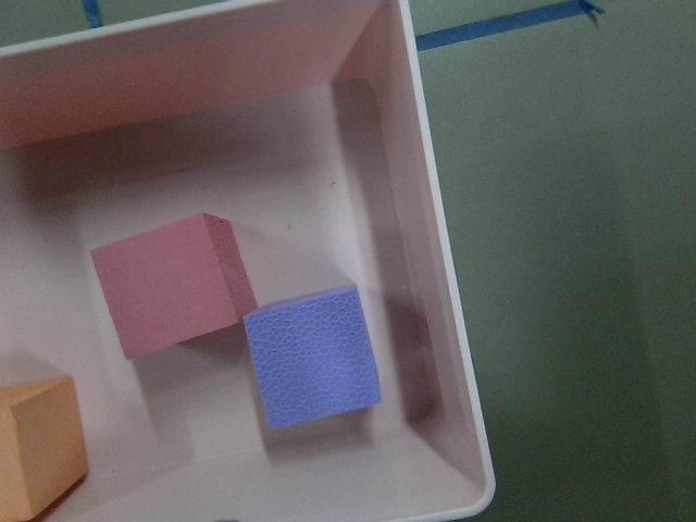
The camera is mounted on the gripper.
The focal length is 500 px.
**Question:** Jaw opening for the red-pink block at pixel <175, 282>, in millimetres?
**Answer:** 78

**Question:** distance from camera to the red-pink block at pixel <175, 282>, in millimetres?
**Answer:** 262

**Question:** Depth to the yellow block at pixel <41, 440>, please. Give it in millimetres.
**Answer:** 289

